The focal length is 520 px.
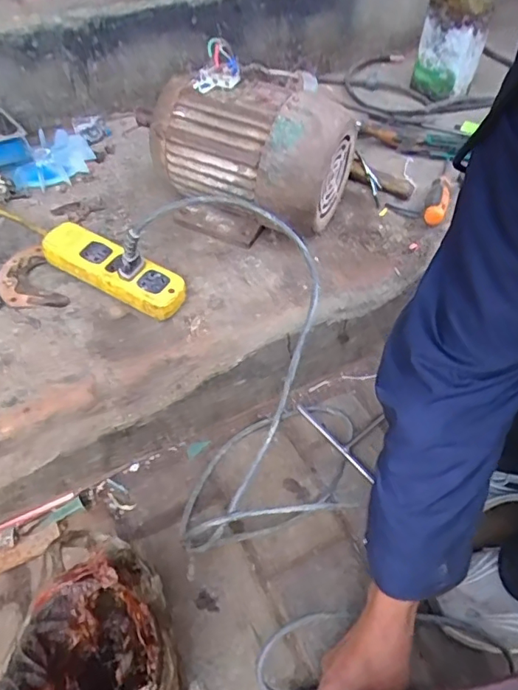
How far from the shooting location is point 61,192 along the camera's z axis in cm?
78.0

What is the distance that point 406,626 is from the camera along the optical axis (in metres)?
0.455

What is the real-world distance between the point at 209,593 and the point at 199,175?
1.689 ft

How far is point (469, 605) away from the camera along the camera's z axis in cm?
56.2

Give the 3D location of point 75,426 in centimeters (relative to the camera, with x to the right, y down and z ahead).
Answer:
(-20.9, 9.3, 59.1)

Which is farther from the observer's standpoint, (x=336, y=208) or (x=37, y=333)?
(x=336, y=208)

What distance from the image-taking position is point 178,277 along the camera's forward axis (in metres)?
0.638

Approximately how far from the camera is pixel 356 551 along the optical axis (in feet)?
2.098

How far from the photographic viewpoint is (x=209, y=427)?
0.722m

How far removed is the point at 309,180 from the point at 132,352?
0.294m

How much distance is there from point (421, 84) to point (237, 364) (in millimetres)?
736

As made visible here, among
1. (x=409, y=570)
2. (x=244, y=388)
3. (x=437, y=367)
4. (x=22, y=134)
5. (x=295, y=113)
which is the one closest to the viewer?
(x=437, y=367)

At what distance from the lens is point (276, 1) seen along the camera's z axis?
35.17 inches

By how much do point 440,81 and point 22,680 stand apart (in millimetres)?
1078

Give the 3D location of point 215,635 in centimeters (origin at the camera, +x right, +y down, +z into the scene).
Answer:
(-4.8, 32.0, 57.0)

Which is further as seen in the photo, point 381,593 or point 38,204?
point 38,204

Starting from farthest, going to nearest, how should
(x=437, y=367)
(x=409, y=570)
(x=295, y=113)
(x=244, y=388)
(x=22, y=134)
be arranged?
(x=22, y=134) > (x=244, y=388) > (x=295, y=113) > (x=409, y=570) > (x=437, y=367)

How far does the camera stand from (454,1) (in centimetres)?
92.0

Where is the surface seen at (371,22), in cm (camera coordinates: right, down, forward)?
(22.4, -64.3, 103.3)

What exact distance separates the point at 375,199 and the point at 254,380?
0.346m

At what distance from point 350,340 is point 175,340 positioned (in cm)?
27.5

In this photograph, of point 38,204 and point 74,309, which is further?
point 38,204

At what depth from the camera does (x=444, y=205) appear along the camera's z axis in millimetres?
752
